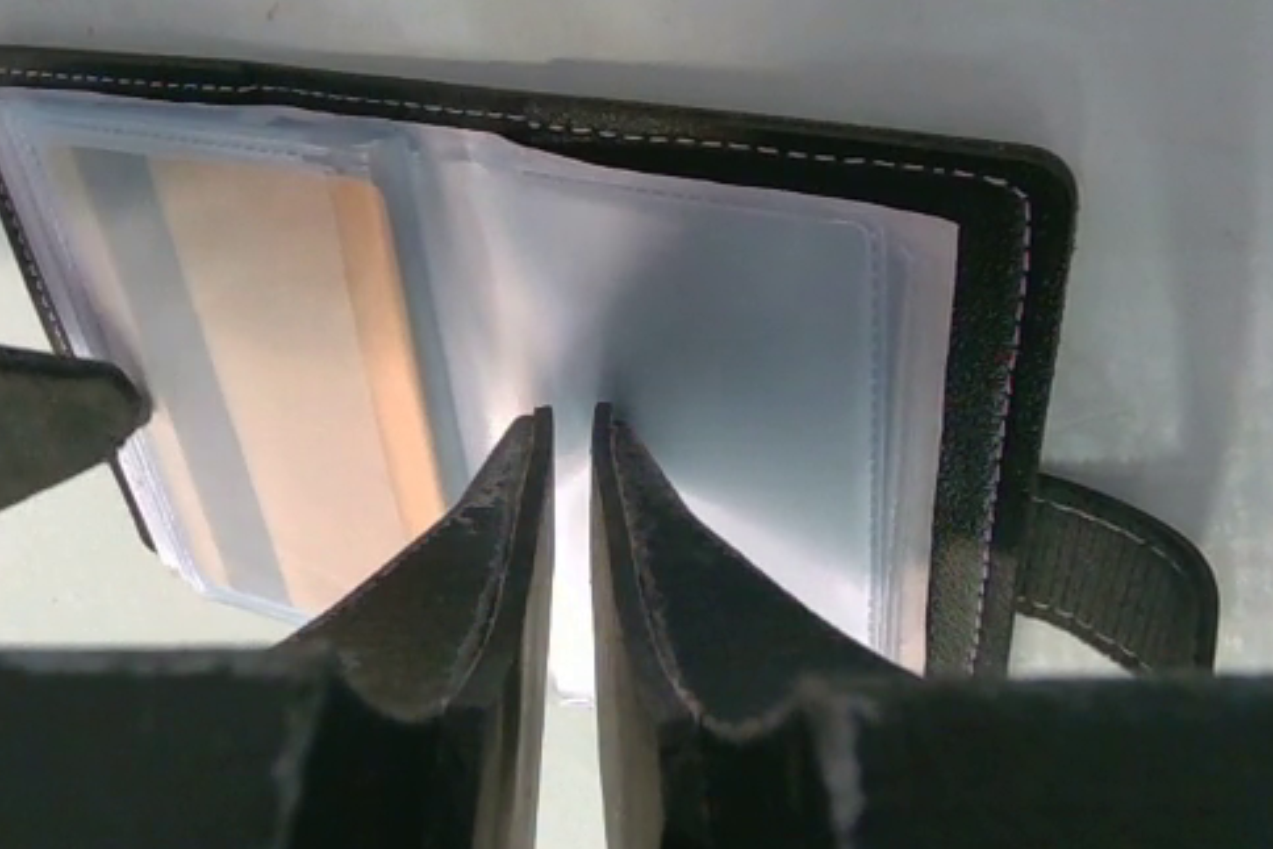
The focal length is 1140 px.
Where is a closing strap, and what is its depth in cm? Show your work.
Pixel: (1111, 576)
Endpoints: (1027, 537), (1215, 631)
Apparent size = √((1215 − 1027)² + (631 − 537)²) = 210 px
Actual size ≈ 2.2 cm
Distance = focal length × actual size / apparent size = 1140 × 2.2 / 210 = 11.9 cm
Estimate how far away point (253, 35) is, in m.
0.15
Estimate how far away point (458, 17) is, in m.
0.13
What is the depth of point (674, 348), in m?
0.14
